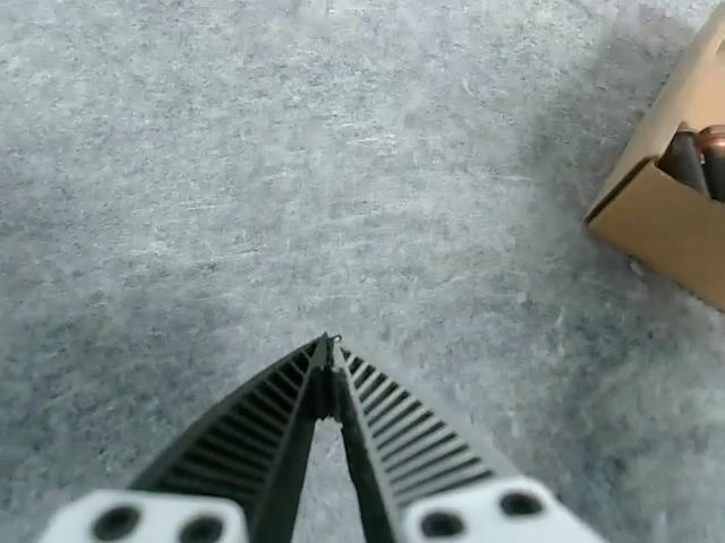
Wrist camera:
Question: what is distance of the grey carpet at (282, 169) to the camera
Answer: 0.231 m

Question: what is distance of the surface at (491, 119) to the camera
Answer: 0.252 m

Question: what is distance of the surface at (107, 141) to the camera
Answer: 0.230 m

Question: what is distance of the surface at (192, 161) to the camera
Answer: 0.229 m

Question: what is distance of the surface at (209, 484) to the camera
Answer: 0.083 m

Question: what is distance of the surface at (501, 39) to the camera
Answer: 0.277 m

